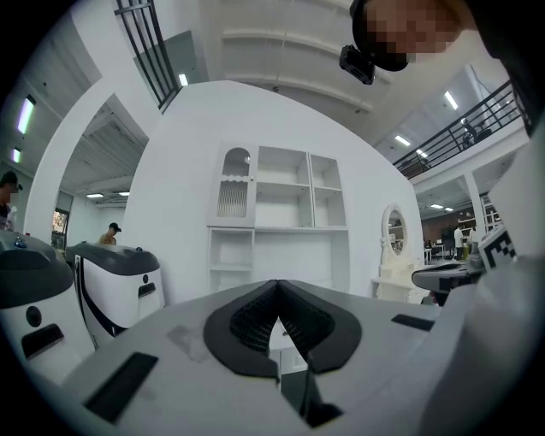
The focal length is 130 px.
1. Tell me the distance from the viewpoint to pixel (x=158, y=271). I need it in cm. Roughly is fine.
69 cm
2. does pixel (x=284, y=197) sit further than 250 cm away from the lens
No
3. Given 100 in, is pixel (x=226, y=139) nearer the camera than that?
Yes
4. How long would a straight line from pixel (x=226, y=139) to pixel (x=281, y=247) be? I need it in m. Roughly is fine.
1.17 m
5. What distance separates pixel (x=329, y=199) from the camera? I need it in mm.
1102 mm
